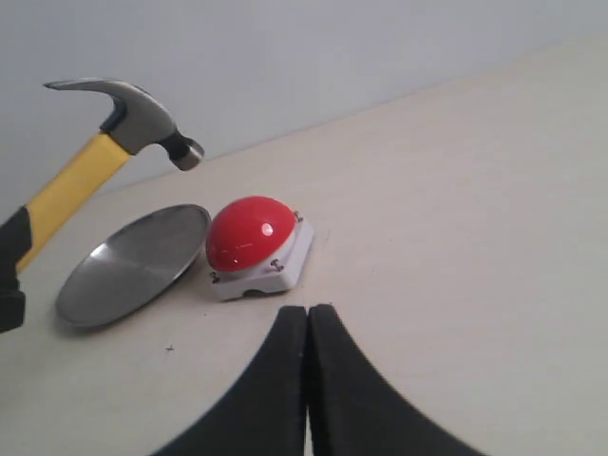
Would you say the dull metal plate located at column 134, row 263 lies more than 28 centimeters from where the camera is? yes
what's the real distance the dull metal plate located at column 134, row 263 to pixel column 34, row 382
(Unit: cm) ~17.3 centimeters
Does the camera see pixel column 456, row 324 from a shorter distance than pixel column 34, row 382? yes
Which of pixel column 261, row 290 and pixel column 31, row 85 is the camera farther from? pixel column 31, row 85
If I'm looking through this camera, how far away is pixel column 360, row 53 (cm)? ~64.2 centimeters
